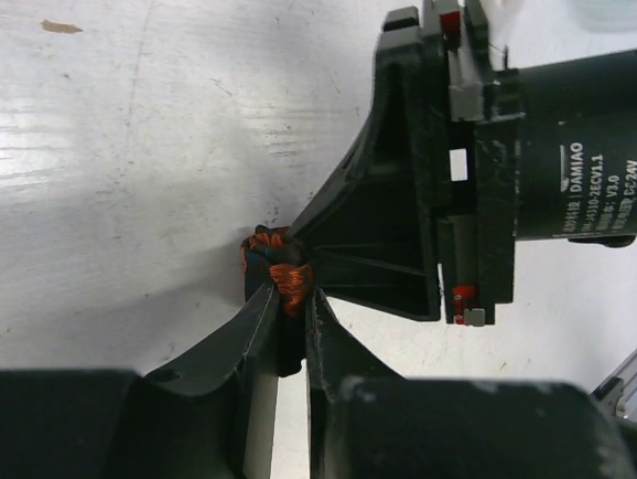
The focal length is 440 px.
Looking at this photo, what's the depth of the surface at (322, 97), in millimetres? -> 228 millimetres
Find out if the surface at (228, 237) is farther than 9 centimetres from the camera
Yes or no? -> yes
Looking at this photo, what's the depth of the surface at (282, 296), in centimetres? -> 13.4 centimetres
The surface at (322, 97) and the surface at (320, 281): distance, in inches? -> 4.0 inches
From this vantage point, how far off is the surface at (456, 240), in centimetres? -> 13.6 centimetres
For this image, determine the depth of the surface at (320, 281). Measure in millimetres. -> 187 millimetres
